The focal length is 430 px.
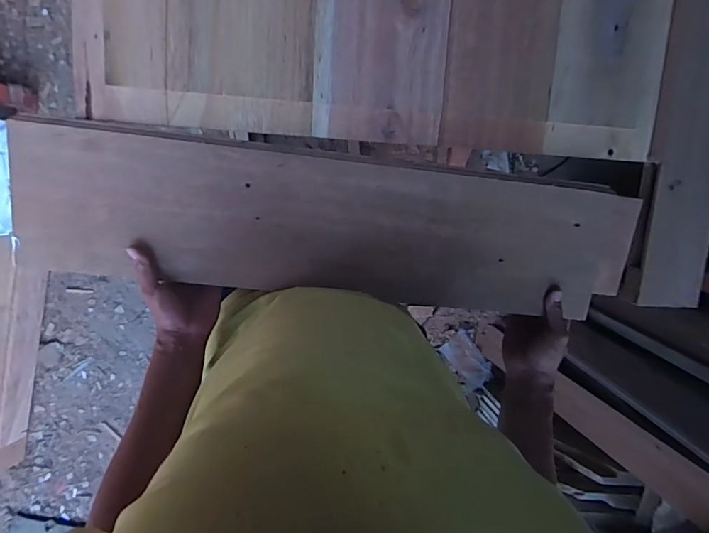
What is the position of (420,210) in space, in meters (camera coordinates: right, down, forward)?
(0.089, -0.077, 0.581)

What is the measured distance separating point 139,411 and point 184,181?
0.290 meters

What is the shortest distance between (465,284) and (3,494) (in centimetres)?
178.9

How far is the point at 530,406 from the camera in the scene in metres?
0.592

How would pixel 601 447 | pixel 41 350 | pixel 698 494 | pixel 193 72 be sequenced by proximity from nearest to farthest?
1. pixel 193 72
2. pixel 698 494
3. pixel 601 447
4. pixel 41 350

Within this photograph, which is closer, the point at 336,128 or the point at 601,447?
the point at 336,128

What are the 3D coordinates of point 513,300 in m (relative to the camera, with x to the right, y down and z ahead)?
(0.230, 0.049, 0.626)

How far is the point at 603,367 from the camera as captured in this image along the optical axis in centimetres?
110.7

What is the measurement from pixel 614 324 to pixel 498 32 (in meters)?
0.866

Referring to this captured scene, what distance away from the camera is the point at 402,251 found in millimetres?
598

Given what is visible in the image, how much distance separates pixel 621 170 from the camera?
0.698 metres

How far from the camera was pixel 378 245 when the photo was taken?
1.942 ft

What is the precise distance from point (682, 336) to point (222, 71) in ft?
3.486

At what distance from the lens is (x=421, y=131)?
0.588 metres

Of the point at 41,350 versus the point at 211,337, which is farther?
the point at 41,350

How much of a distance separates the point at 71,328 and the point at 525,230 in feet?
4.736

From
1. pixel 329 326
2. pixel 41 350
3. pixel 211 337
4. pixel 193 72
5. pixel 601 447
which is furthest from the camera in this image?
pixel 41 350

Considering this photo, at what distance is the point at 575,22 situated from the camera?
1.892 ft

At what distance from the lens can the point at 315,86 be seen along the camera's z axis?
0.557 meters

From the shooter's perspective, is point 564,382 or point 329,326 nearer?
point 329,326

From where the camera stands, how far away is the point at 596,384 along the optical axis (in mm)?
1136

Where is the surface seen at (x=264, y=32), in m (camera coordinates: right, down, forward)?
(-0.116, -0.300, 0.538)

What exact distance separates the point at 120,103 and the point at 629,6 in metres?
0.687
